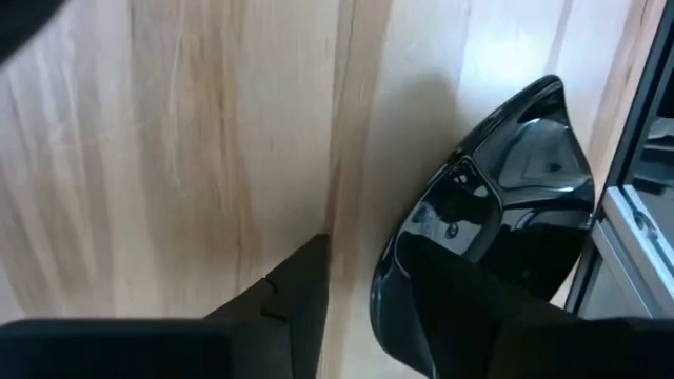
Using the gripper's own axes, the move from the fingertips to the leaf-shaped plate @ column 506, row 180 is 4 cm to the right, 2 cm up and 0 cm back.
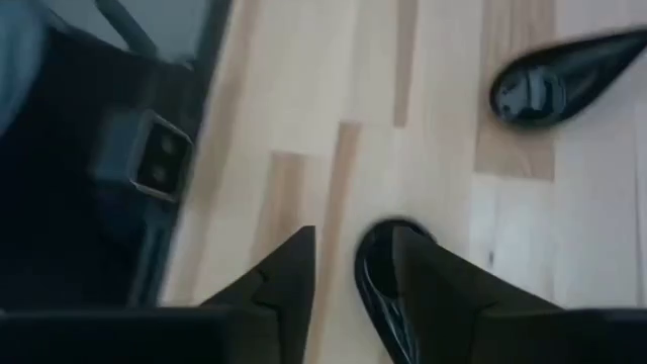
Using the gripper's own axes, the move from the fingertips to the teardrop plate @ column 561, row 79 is 13 cm to the right, 5 cm up and 11 cm forward.
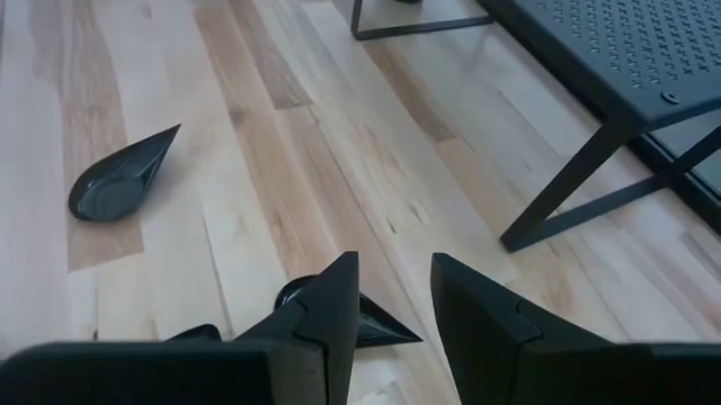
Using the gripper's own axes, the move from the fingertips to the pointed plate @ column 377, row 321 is 0 cm to the left, 10 cm down and 10 cm forward.
